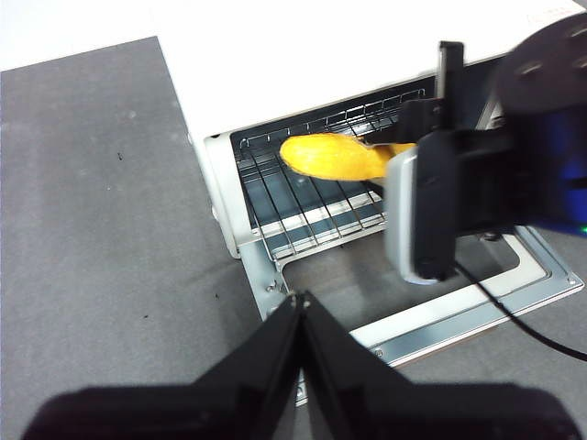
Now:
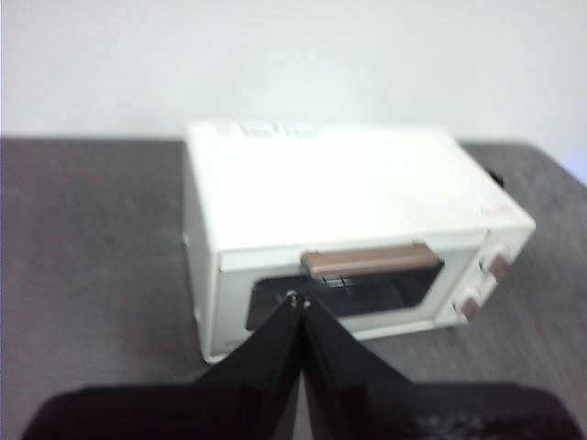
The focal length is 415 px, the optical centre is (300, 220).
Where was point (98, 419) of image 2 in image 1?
on the gripper
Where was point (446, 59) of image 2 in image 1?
out of view
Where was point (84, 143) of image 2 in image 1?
[74, 60]
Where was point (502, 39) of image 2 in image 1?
out of view
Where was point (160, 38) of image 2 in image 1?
out of view
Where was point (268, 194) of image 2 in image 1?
[248, 57]
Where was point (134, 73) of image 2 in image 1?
out of view
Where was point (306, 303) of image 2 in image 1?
on the gripper
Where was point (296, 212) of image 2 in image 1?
[284, 70]
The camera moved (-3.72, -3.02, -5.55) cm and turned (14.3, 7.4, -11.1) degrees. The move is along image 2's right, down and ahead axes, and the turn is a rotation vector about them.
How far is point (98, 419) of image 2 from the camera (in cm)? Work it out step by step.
In image 1: it moves with the camera, so can't triangulate
Estimated depth ≈ 5.2 cm
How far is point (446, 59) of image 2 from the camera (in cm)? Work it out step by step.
In image 1: out of view, so can't triangulate
Estimated depth ≈ 88.4 cm
